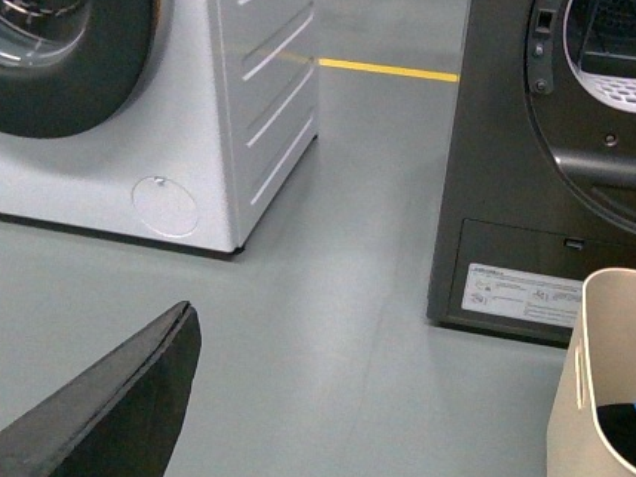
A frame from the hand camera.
So how far away from us is the point at <134, 159> in this picture (cm)? Just the number.

91.7

Let me know the depth of the white washer at <202, 31>. Measure in cm. Just the number.

77.6

